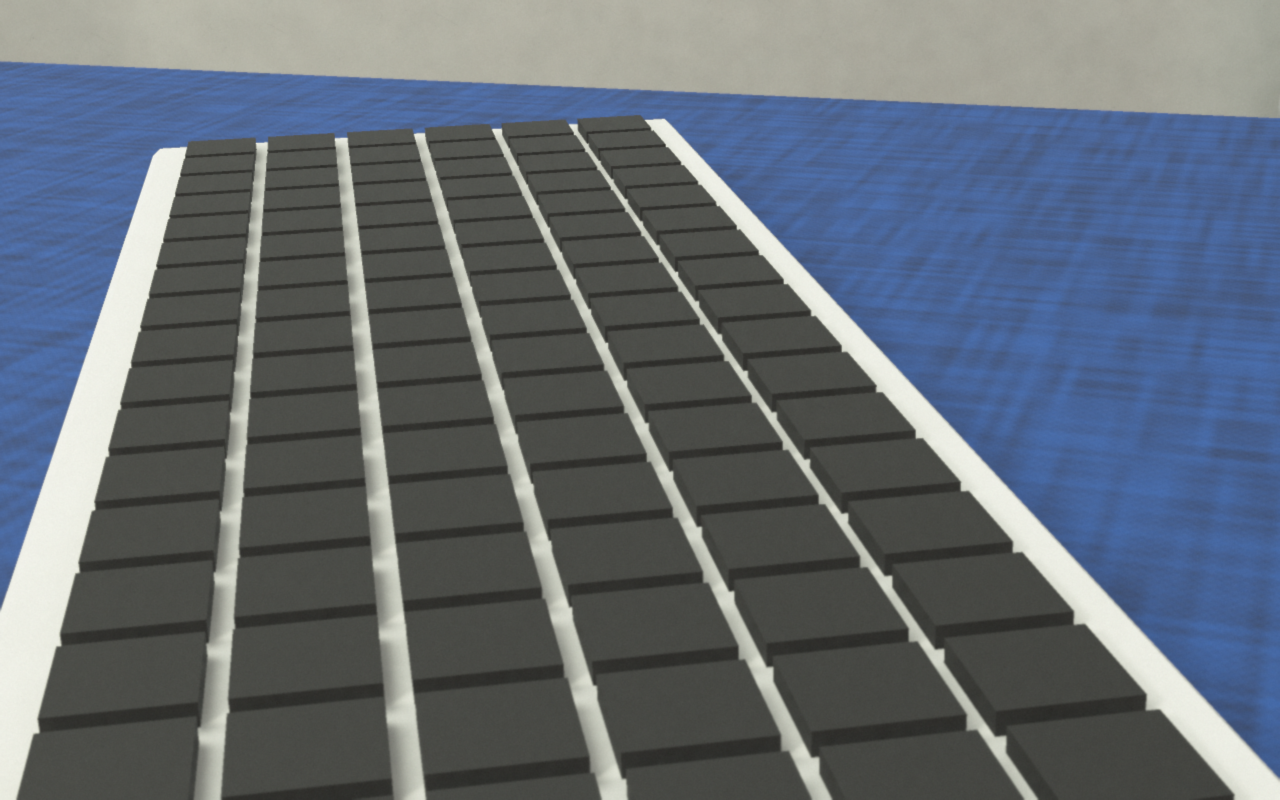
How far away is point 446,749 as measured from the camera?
181 millimetres

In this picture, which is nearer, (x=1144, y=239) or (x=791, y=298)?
(x=791, y=298)

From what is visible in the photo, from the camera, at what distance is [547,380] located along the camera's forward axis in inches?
11.09

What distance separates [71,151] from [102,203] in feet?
0.219

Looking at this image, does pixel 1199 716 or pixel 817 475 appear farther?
pixel 817 475

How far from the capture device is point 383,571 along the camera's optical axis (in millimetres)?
227

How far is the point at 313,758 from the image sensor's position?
0.592ft

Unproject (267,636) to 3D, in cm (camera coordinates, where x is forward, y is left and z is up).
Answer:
(20.5, 4.1, -2.6)

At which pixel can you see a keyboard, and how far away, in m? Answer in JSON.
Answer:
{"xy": [539, 513], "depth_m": 0.242}

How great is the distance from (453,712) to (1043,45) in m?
2.417

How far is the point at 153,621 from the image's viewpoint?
209mm

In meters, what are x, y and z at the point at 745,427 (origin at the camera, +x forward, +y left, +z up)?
(0.261, -0.015, -0.004)

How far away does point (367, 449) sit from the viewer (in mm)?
265

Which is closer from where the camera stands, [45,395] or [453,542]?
[453,542]

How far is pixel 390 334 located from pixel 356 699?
0.118 m

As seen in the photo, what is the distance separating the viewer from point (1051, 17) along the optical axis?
247.4 centimetres

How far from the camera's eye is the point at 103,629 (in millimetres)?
207

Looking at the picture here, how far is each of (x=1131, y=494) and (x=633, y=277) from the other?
0.324 feet
